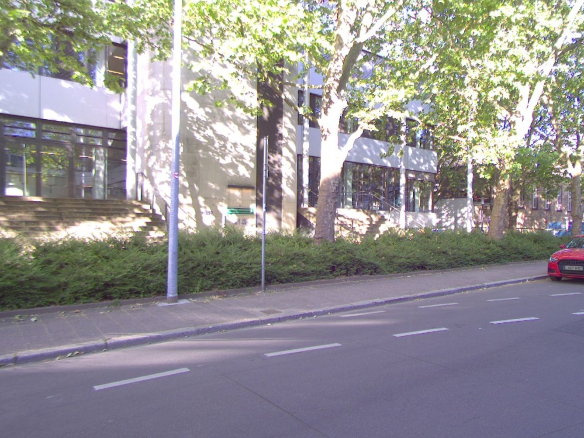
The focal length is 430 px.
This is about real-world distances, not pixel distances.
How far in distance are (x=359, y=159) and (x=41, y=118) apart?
59.1 feet

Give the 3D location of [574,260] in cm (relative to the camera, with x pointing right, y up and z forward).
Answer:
(802, -113, 1177)

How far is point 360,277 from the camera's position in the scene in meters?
11.2

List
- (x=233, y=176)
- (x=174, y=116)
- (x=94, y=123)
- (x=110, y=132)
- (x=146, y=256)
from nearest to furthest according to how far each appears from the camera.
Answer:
(x=174, y=116), (x=146, y=256), (x=233, y=176), (x=94, y=123), (x=110, y=132)

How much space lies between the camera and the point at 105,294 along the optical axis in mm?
7941

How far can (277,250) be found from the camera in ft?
34.7

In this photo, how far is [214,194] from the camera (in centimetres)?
1762

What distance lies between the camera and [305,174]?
21.5 meters

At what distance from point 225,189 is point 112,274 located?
1015 centimetres

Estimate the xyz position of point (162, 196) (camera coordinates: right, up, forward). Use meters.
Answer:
(-4.89, 0.83, 16.92)

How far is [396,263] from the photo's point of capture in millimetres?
12313

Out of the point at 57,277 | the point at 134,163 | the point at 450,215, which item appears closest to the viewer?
the point at 57,277

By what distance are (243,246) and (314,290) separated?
2022 millimetres

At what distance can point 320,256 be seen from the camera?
1078cm

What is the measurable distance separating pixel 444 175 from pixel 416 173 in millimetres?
12612

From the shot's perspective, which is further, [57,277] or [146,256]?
[146,256]

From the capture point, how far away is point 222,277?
914 centimetres

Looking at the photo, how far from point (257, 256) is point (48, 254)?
401 centimetres

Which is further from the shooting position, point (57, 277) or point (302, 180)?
point (302, 180)

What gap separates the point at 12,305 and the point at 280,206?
518 inches

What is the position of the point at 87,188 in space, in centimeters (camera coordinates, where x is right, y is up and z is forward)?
(-890, 128, 1965)

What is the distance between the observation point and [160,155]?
16.9 meters
